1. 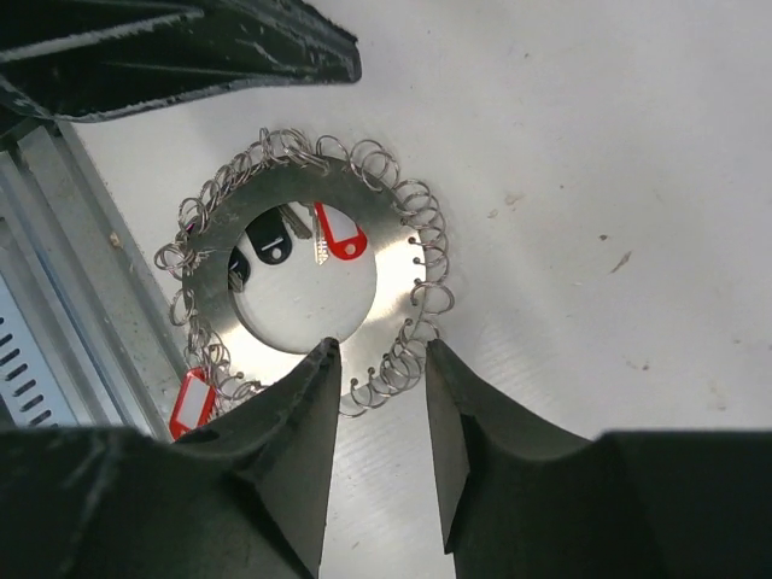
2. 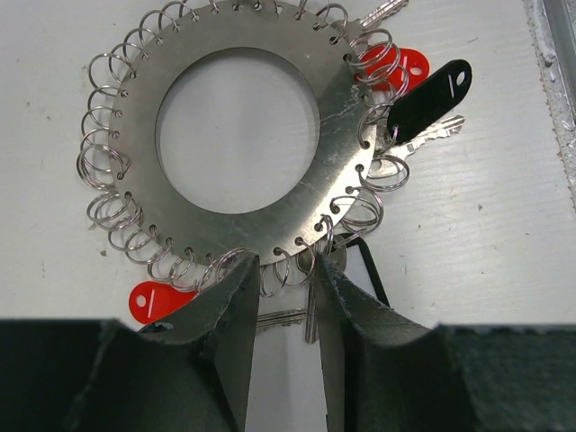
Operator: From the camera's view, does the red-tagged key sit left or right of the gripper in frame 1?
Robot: left
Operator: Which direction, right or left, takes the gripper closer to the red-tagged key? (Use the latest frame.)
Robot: right
